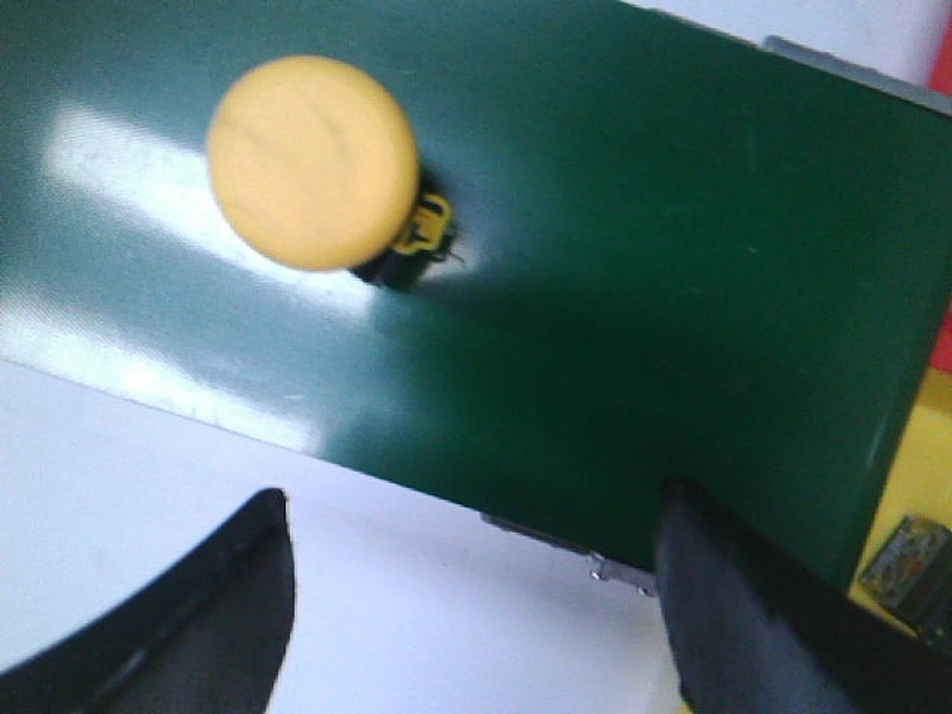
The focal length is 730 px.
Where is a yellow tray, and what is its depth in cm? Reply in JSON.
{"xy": [921, 463], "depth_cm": 28.3}
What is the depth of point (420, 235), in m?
0.186
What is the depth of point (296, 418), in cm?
20.8
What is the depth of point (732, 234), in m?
0.210
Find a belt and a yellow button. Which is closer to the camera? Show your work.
Belt: pixel (625, 298), depth ~ 21.0 cm
Yellow button: pixel (310, 162), depth ~ 14.0 cm
Comparison: 14.0 < 21.0
Answer: yellow button
